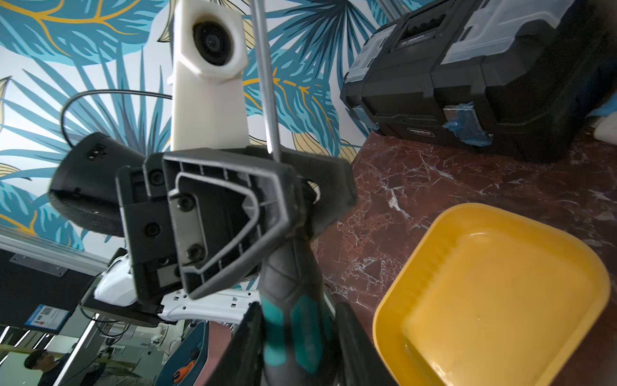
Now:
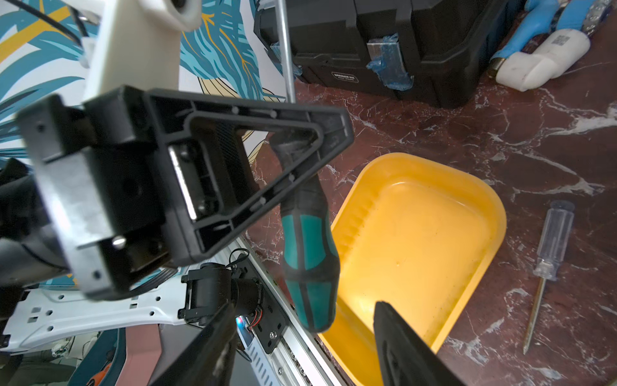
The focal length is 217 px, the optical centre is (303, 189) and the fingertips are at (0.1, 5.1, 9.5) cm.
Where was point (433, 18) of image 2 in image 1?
[507, 92]
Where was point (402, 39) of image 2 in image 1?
[478, 106]
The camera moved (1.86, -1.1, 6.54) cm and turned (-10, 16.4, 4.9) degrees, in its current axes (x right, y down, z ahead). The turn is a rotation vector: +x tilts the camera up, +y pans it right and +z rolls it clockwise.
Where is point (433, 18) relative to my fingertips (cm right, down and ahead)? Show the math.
Same point in image 1: (507, 92)
Lens distortion: small, but non-square pixels can throw off triangulation
Depth by eye ≈ 20.4 cm
Right of the camera ≈ 12.3 cm
Down from the camera ≈ -15.1 cm
Offset = (right, down, depth) − fingertips = (12.3, -15.1, 20.4) − (0.1, 5.1, 9.5) = (12.2, -20.2, 10.9) cm
Would closing now pinch that exact spot? no
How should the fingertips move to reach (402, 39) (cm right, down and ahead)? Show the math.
Same point in image 1: (478, 106)
Lens distortion: small, but non-square pixels can throw off triangulation
Depth by eye ≈ 23.2 cm
Right of the camera ≈ 10.7 cm
Down from the camera ≈ -15.1 cm
Offset = (right, down, depth) − fingertips = (10.7, -15.1, 23.2) − (0.1, 5.1, 9.5) = (10.6, -20.2, 13.7) cm
Would closing now pinch that exact spot? no
